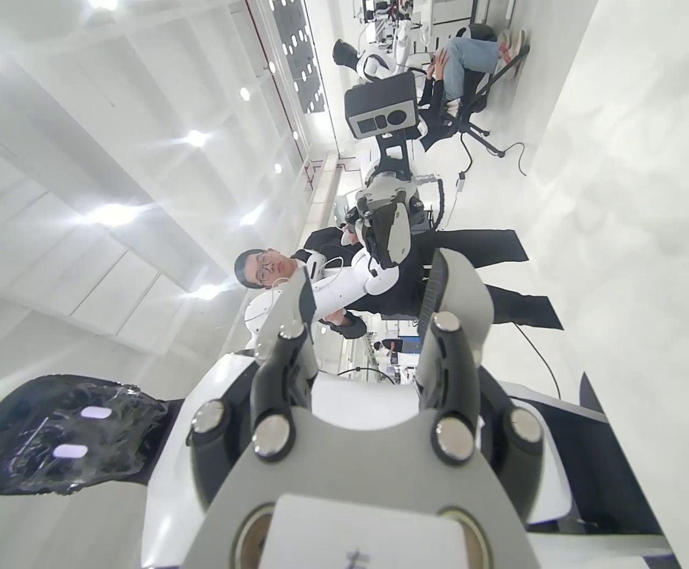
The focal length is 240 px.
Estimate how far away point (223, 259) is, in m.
4.19
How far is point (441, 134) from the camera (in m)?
2.09
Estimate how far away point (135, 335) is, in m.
3.23
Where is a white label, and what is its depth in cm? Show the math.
Pixel: (312, 534)
Edges: (269, 531), (463, 531)
Apparent size = 463 - 269 = 194 px
Physical size ~ 3.6 cm
Distance from the camera = focal length * physical size / apparent size = 240 * 3.6 / 194 = 4.5 cm
